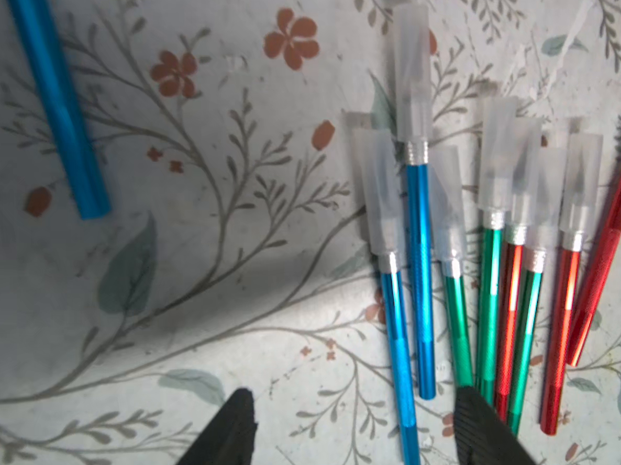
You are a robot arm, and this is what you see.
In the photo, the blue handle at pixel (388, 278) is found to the right of the gripper.
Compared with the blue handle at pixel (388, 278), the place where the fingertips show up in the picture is lower.
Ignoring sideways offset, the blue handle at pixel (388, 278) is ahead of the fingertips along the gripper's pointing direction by 0.04 m.
